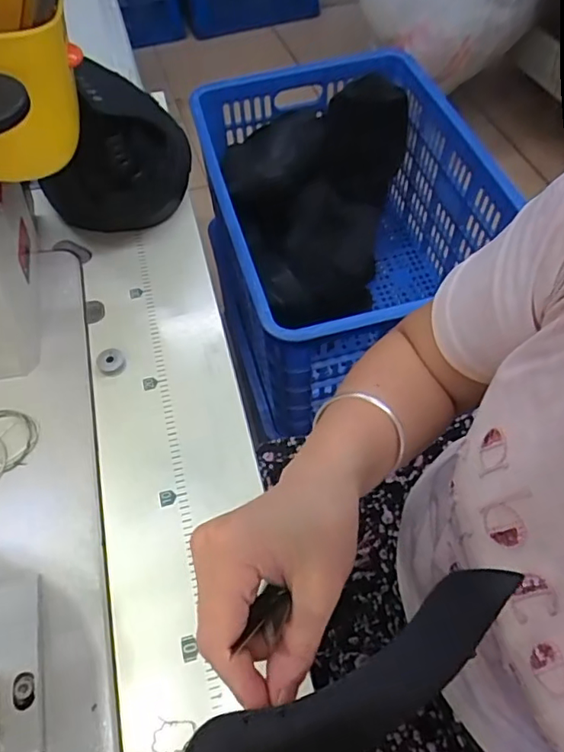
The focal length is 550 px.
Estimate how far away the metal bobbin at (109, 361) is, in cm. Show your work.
Edges: (96, 362), (125, 362)
True span ≈ 2.4 cm
Apparent span = 125 − 96 = 29 px
Distance from the camera = focal length × true span / apparent span = 550 × 2.4 / 29 = 45.5 cm
